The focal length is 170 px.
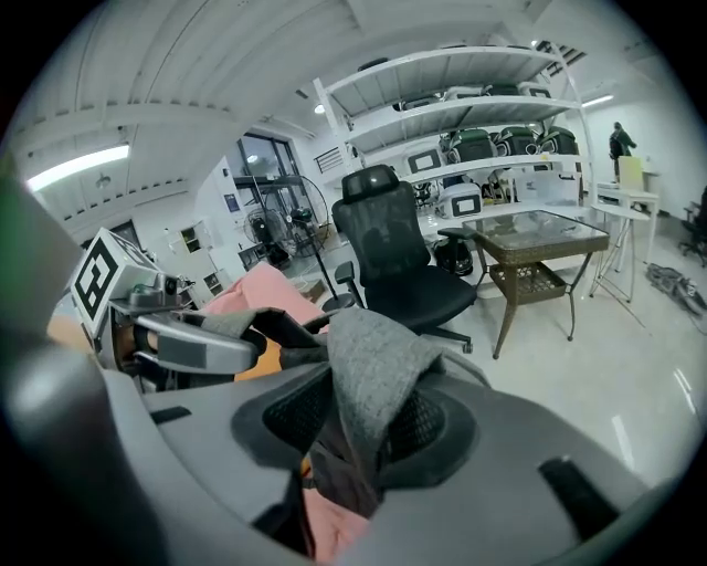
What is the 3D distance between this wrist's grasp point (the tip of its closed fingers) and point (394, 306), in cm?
73.3

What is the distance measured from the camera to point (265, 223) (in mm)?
3916

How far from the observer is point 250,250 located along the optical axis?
350.8 cm

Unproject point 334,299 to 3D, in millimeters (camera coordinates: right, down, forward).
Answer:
(-273, 207, 2000)

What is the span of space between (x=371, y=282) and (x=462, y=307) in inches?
22.07

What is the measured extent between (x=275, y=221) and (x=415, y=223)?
4.299 meters

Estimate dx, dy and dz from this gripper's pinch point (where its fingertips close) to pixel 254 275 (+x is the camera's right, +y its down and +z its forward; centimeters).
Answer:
(-31.5, -7.2, 37.2)

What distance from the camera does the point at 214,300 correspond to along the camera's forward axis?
16.39 inches

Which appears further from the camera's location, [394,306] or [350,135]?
[350,135]

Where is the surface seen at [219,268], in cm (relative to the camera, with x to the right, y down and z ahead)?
(-249.6, -25.2, 252.6)

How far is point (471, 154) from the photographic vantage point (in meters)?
0.871

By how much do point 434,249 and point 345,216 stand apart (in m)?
0.936

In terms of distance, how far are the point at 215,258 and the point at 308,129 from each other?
6.856 metres

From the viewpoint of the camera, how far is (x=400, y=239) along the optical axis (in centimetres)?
101.6

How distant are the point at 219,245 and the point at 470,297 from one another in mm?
3843

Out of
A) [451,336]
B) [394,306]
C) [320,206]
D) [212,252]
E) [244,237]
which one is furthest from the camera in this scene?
[320,206]

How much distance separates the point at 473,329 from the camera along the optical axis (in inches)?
39.71

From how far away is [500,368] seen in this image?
70.1 cm

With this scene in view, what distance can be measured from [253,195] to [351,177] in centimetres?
497.8

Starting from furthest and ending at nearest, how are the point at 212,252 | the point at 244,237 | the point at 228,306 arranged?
the point at 244,237 → the point at 212,252 → the point at 228,306

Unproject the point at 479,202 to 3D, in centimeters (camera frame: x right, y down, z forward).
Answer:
(93.6, -60.1, 102.9)

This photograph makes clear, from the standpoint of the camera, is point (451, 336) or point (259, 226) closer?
point (451, 336)

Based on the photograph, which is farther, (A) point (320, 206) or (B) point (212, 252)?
(A) point (320, 206)

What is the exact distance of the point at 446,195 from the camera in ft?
3.584

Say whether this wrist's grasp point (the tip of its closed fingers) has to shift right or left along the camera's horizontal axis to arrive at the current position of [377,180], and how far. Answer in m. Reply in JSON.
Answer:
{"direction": "right", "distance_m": 0.131}

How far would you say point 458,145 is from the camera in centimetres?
88.0

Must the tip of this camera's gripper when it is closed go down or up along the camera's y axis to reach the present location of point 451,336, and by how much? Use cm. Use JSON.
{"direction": "down", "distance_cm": 28.5}
